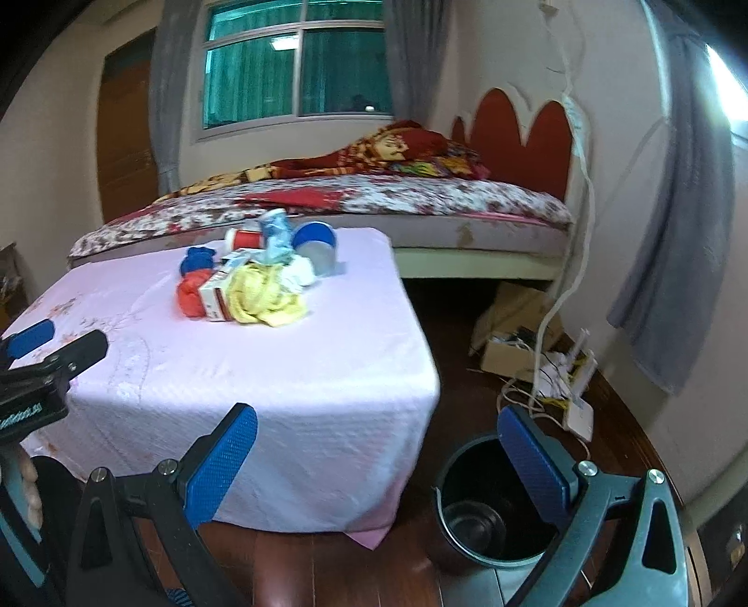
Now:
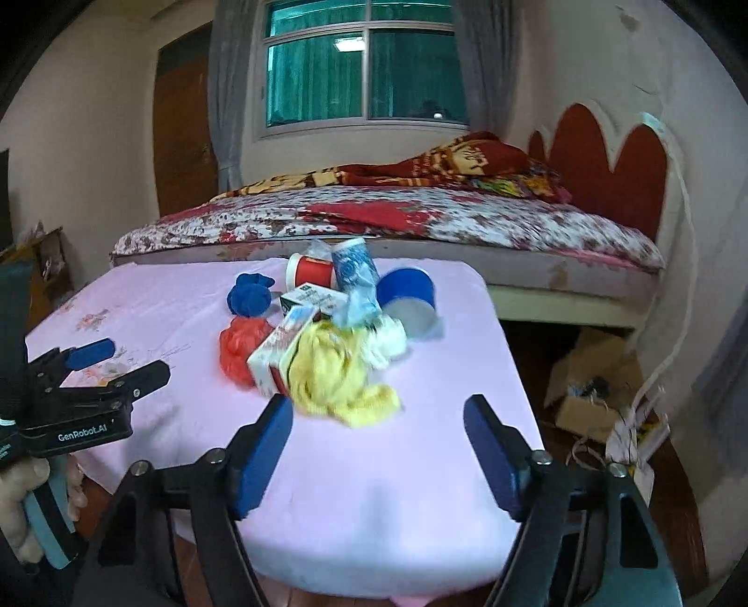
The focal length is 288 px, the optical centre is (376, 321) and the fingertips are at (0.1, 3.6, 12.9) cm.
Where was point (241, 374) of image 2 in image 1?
[194, 305]
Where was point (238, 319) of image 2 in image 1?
[189, 273]
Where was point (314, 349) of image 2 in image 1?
[244, 274]
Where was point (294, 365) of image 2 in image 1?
[231, 289]
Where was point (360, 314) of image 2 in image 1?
[276, 253]
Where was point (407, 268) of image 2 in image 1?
[315, 223]
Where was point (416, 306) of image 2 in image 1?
[320, 247]
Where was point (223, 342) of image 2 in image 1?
[179, 287]
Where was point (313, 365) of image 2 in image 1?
[243, 283]
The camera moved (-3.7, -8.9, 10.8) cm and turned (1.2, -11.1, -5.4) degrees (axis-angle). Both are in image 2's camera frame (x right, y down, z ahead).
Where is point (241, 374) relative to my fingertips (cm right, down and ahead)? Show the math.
Same point in image 1: (194, 305)
Lens distortion: too large to triangulate
Depth by eye ≈ 27.1 cm
Right of the camera ≈ -14.0 cm
Down from the camera ≈ 5.4 cm
Offset = (right, down, depth) - fingertips = (-14.0, 5.4, 27.1) - (0.1, 3.6, 12.9) = (-14.1, 1.8, 14.2) cm
Would the fingertips close on that exact spot? no
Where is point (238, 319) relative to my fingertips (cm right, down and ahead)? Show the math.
Same point in image 1: (189, 273)
Lens distortion: too large to triangulate
Depth by eye ≈ 31.5 cm
Right of the camera ≈ -16.5 cm
Down from the camera ≈ -0.3 cm
Offset = (right, down, depth) - fingertips = (-16.5, -0.3, 31.5) - (0.1, 3.6, 12.9) = (-16.6, -3.9, 18.6) cm
Would the fingertips close on that exact spot? no
